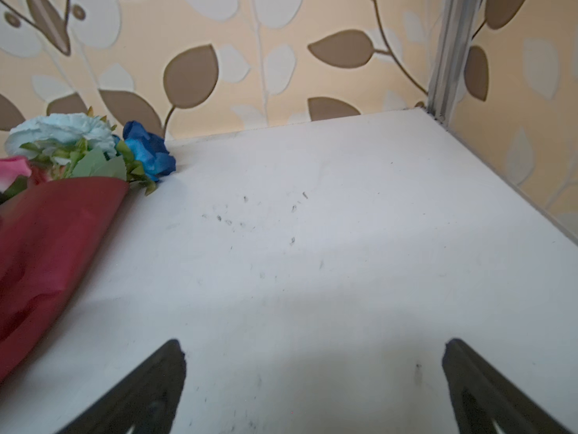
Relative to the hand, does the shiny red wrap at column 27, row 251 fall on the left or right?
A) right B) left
B) left
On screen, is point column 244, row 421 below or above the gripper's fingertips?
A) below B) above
A) below
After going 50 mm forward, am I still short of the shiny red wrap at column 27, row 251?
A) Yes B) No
A) Yes
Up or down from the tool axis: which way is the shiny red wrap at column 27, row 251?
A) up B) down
B) down
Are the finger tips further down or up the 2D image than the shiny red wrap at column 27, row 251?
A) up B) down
B) down
